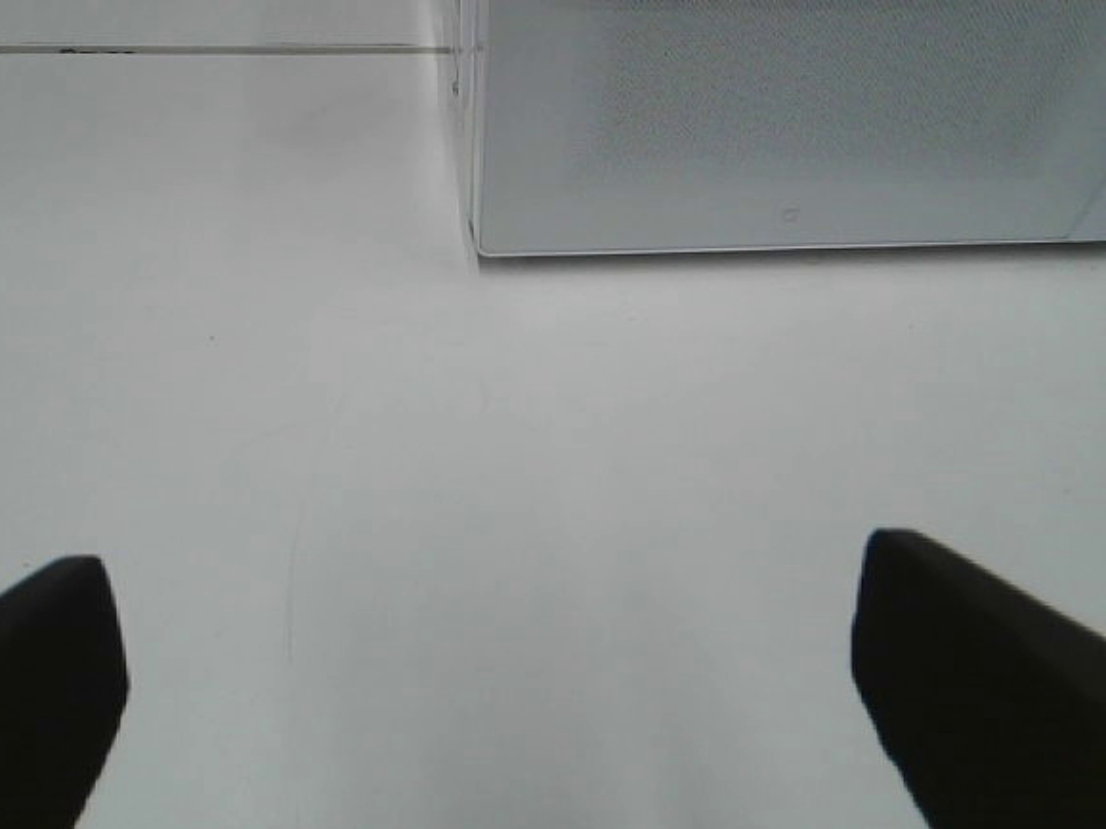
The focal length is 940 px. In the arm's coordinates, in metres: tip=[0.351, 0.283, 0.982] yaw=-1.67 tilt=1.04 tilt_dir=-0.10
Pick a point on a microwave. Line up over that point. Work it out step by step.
Microwave: at (782, 125)
Where the gripper would land: below the picture
Offset right in the picture ≈ 0.153 m
Offset up in the picture ≈ 0.370 m
Picture right, in the arm's axes = (cos(yaw), sin(yaw)) = (cos(-1.67), sin(-1.67)) = (-0.099, -0.995)
Picture up, in the arm's axes = (-sin(yaw), cos(yaw)) = (0.995, -0.099)
Move = offset right × picture right + offset up × picture up = 0.153 × (-0.099, -0.995) + 0.370 × (0.995, -0.099) = (0.353, -0.189) m
Target = tip + move = (0.351, 0.283) + (0.353, -0.189) = (0.704, 0.094) m
Distance to move = √(0.353² + (-0.189)²) = 0.400 m
Lined up before moving (within 0.02 m)? 0.400 ≥ 0.02, so no
